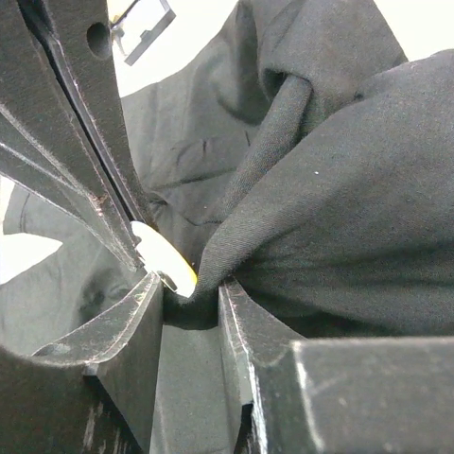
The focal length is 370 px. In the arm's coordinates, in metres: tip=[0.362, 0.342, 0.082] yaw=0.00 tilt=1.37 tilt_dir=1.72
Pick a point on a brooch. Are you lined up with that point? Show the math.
Brooch: pixel (160, 253)
Going straight down, the gripper lands at: (259, 305)
Error right in the image: about 0.005 m (measured parallel to the ground, though from here the point appears left of the landing spot)
Error up in the image: about 0.002 m
Image right, in the arm's axes = (cos(yaw), sin(yaw)) = (cos(0.00), sin(0.00)) = (1.000, 0.000)
Image up, in the arm's axes = (-sin(yaw), cos(yaw)) = (0.000, 1.000)
Move = error right * image right + error up * image up = 0.005 * (1.000, 0.000) + 0.002 * (0.000, 1.000) = (0.005, 0.002) m
Goal = tip + move = (0.362, 0.342) + (0.005, 0.002) = (0.367, 0.344) m
Length of the move = sqrt(0.005^2 + 0.002^2) = 0.005 m
Lined up (within 0.02 m)? 0.005 < 0.02, so yes
